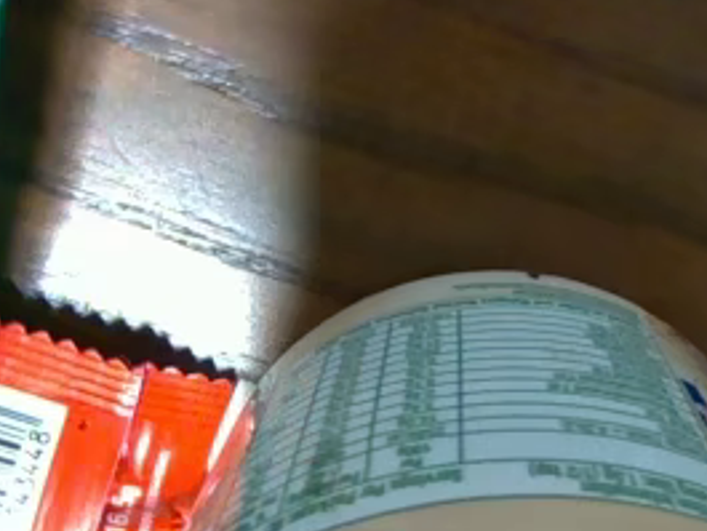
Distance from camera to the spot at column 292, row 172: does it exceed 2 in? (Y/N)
Y
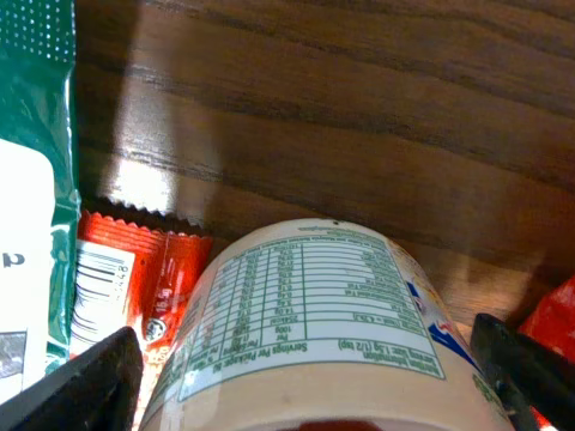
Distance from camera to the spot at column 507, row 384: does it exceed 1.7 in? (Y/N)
Y
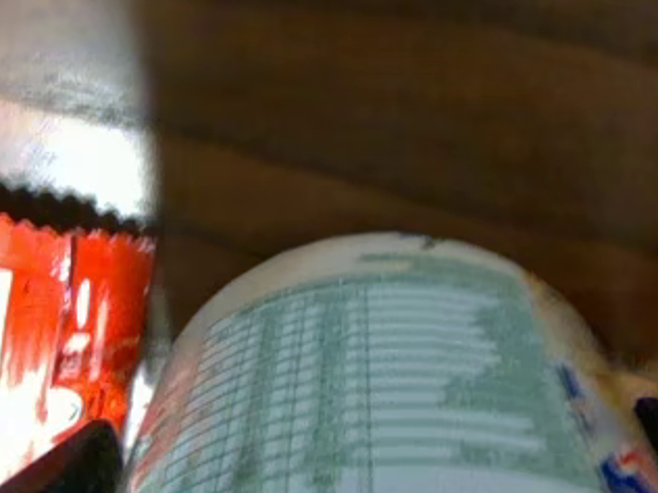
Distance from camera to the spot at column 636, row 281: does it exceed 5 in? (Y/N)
N
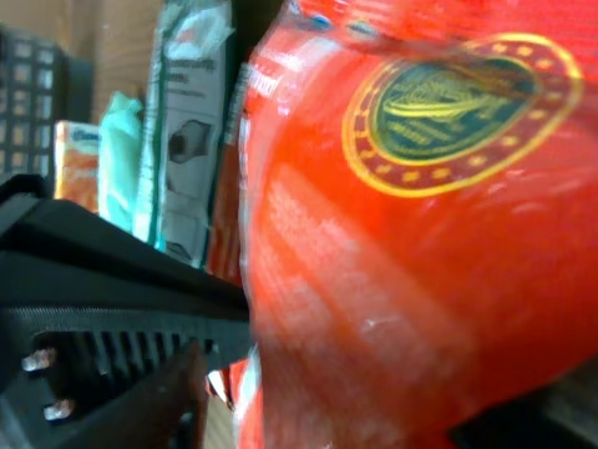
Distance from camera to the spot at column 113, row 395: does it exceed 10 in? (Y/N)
N
